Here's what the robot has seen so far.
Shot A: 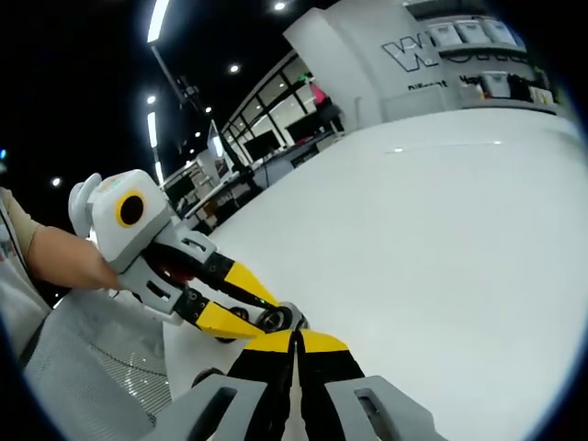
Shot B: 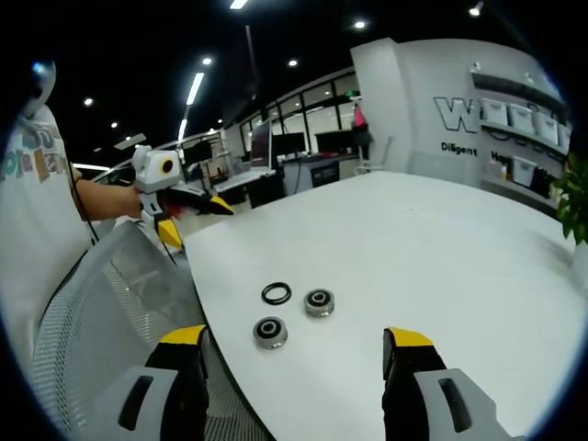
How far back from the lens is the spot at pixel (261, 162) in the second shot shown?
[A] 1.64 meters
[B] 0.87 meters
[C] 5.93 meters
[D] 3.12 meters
[B] 0.87 meters
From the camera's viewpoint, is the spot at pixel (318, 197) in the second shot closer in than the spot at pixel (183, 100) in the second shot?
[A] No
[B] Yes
[B] Yes
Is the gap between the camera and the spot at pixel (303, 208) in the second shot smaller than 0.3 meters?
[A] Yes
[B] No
[B] No
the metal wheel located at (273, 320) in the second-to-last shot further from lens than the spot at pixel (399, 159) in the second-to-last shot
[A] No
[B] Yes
[A] No
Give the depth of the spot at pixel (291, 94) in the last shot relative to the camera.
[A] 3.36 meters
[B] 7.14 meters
[A] 3.36 meters
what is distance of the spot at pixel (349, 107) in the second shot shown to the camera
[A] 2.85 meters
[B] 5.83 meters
[A] 2.85 meters
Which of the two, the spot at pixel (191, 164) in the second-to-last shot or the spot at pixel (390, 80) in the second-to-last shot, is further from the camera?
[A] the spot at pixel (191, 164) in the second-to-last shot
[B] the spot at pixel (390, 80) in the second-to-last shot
[A] the spot at pixel (191, 164) in the second-to-last shot
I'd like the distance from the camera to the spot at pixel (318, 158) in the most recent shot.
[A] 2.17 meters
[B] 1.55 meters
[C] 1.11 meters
[A] 2.17 meters
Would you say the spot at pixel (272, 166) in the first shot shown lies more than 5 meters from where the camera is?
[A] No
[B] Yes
[A] No
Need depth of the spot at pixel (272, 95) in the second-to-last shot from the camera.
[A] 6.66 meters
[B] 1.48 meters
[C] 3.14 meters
[C] 3.14 meters
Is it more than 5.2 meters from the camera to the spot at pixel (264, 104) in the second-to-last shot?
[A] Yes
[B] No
[B] No
